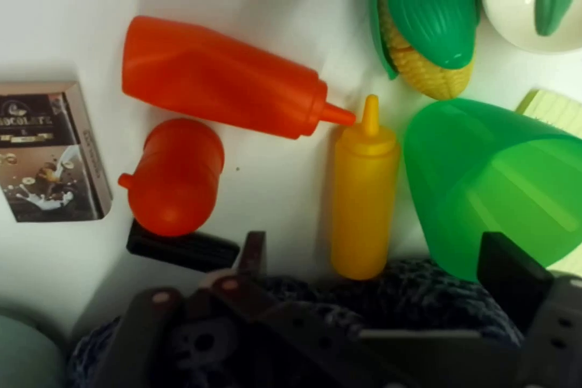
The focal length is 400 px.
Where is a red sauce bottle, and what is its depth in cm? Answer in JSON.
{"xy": [222, 81], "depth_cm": 17.3}
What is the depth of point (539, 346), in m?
0.083
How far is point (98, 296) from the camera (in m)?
0.281
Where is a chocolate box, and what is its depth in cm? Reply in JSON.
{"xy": [36, 157], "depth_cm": 19.9}
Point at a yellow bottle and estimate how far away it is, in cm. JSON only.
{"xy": [362, 210], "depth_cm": 22.5}
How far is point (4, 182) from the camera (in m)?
0.206
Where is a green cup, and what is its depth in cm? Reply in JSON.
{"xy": [508, 194], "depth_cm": 20.6}
